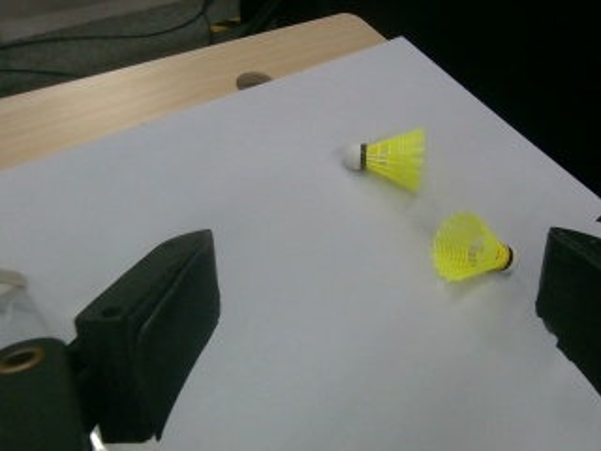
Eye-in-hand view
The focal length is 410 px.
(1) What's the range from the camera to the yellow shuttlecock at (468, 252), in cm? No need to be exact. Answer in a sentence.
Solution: Seen from the camera, the yellow shuttlecock at (468, 252) lies at a depth of 39 centimetres.
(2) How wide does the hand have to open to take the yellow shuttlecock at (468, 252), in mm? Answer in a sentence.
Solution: From the image, the width of the yellow shuttlecock at (468, 252) is estimated at 57 millimetres.
